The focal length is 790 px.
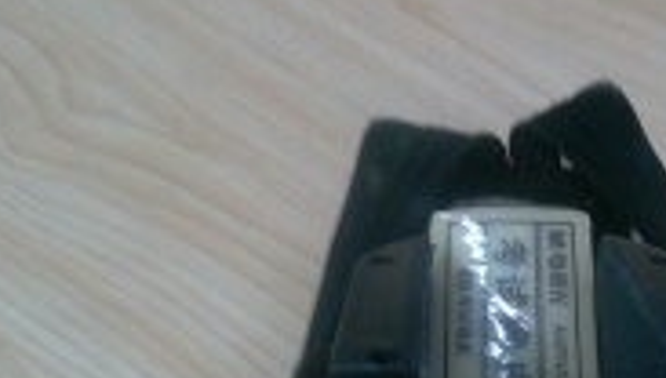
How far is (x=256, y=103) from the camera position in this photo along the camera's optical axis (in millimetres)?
287

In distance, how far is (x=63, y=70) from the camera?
0.32m

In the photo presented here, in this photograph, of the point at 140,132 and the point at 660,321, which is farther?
the point at 140,132

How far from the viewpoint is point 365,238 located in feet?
0.55

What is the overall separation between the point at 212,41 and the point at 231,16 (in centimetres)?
1.3

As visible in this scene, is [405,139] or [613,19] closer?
[405,139]

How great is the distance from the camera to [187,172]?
0.28m

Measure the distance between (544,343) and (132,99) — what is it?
0.759ft

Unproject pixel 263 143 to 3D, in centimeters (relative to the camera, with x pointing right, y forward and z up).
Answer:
(-2.2, 27.6, 1.5)

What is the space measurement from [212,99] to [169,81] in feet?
0.07

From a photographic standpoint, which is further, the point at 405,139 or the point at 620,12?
the point at 620,12

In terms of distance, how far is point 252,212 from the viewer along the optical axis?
0.26 m

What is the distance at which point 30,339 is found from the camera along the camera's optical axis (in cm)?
25.4

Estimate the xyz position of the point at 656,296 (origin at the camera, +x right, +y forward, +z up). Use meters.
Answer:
(0.036, 0.083, -0.012)

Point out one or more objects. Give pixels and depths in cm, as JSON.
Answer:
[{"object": "white eraser", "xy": [511, 332], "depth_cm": 10.4}]

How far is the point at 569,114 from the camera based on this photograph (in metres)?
0.18

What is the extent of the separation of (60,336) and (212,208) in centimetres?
6.1

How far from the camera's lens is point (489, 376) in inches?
3.91
